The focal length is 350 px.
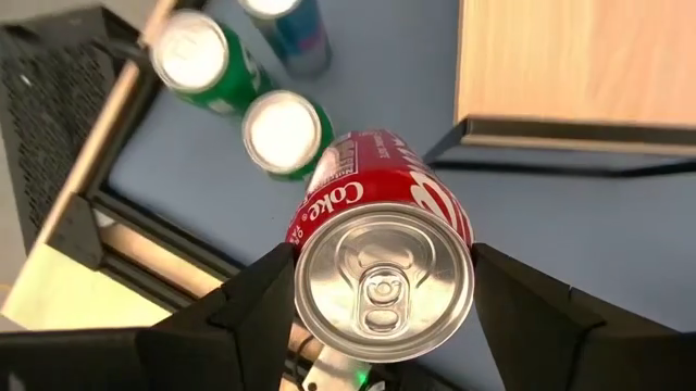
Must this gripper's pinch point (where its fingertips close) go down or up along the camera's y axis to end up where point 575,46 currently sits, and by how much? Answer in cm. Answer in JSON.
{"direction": "up", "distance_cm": 12.3}

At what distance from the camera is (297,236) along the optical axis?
104mm

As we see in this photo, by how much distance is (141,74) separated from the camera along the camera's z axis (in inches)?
14.42

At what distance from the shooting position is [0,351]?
36mm

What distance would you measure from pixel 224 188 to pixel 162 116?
102 millimetres

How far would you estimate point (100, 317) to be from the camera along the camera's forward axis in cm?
39.0

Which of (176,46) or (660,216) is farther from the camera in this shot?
(660,216)

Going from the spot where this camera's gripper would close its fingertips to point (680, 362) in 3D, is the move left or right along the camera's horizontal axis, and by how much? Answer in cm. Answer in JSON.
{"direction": "right", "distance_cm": 3.2}

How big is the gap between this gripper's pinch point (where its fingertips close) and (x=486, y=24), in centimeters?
20.6

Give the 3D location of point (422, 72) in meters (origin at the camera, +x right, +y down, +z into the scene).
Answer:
(0.076, -0.137, 0.377)

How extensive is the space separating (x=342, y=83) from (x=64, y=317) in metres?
0.410

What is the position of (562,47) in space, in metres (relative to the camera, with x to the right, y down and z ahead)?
(0.142, -0.103, 0.235)

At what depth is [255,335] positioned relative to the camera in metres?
0.071

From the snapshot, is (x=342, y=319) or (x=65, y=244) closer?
(x=342, y=319)

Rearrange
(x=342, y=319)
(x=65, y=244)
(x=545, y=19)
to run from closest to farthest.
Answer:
1. (x=342, y=319)
2. (x=545, y=19)
3. (x=65, y=244)

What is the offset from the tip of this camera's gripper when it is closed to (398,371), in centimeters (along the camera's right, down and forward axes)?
(3.7, 15.2, 23.8)

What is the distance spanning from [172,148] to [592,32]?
385 mm

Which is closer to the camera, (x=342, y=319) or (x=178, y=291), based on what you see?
(x=342, y=319)

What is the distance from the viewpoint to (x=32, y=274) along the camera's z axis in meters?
0.392

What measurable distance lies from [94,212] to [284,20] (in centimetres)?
28.0

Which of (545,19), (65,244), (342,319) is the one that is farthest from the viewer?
(65,244)

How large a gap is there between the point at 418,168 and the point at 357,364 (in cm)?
29.7

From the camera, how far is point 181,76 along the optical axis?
24.4cm

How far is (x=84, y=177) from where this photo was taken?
35.8 cm

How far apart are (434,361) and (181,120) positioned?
375 millimetres

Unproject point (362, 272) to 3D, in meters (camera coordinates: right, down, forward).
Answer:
(0.003, 0.021, 0.101)

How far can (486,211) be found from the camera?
37.6 centimetres
